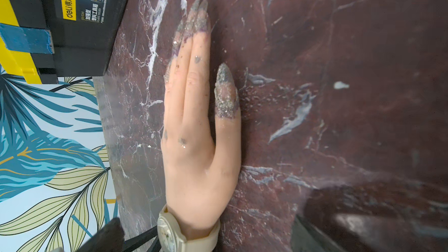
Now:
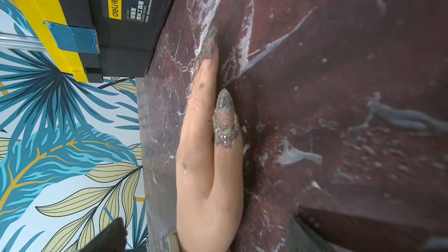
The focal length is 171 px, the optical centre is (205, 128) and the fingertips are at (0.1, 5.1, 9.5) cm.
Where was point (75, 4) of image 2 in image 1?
[28, 7]
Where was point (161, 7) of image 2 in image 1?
[115, 9]
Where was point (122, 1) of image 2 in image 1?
[76, 4]
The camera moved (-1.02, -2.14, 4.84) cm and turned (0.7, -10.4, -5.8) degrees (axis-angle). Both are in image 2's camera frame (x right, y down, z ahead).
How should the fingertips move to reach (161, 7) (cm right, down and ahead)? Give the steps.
Match in image 1: (115, 9)
Lens distortion: small
Corrected for the turn = (115, 9) rotated by (-0.7, 10.4, 5.8) degrees = (163, 14)
Shift in y = 14 - 7 = 7 px, too small to triangulate
Depth: about 24.1 cm
Right of the camera: about -6.3 cm
Down from the camera: about -16.0 cm
From the fingertips = (right, down, depth) - fingertips = (-6.3, -16.0, 24.1) - (0.1, 5.1, 9.5) = (-6.4, -21.1, 14.6) cm
Would the fingertips close on that exact spot? no
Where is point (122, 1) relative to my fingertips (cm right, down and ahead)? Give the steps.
Match in image 1: (76, 4)
Lens distortion: small
Corrected for the turn = (76, 4) rotated by (-0.7, 10.4, 5.8) degrees = (131, 10)
Shift in x = 131 - 122 = 9 px, too small to triangulate
Depth: about 22.2 cm
Right of the camera: about -10.9 cm
Down from the camera: about -15.5 cm
From the fingertips = (right, down, depth) - fingertips = (-10.9, -15.5, 22.2) - (0.1, 5.1, 9.5) = (-11.0, -20.6, 12.7) cm
Would the fingertips close on that exact spot? no
